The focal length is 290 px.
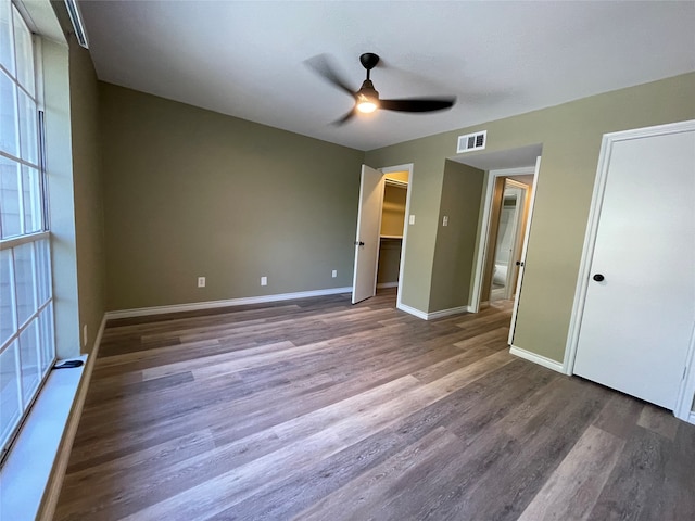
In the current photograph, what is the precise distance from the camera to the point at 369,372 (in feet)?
7.85

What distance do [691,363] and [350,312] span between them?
3058mm

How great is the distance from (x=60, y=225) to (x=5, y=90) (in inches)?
28.1

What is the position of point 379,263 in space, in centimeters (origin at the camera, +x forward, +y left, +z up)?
(553, -62, -5)

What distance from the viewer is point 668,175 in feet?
6.80

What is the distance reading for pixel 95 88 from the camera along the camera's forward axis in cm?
252

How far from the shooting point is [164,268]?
131 inches

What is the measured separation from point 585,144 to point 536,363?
79.5 inches

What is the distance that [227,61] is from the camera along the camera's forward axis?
2.22m

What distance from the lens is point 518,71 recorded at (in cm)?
211

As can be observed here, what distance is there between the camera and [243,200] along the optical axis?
3.72 meters

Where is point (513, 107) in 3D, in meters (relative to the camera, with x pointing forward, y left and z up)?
(2.74, -1.58, 1.46)

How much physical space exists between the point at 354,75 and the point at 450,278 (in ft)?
9.15

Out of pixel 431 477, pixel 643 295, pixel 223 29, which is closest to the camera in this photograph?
pixel 431 477

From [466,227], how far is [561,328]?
1778 millimetres

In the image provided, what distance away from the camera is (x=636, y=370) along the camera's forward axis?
7.40 feet

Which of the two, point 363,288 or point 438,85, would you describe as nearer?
point 438,85

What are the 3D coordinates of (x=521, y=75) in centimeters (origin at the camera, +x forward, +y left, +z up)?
(217, -132, 140)

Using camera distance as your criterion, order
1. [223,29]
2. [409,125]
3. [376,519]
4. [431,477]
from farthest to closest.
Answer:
[409,125] → [223,29] → [431,477] → [376,519]

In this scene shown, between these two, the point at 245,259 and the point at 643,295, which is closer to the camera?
the point at 643,295

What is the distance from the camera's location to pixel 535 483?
1448mm

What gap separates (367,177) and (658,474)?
3.80 meters

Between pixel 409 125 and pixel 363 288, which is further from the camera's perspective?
pixel 363 288
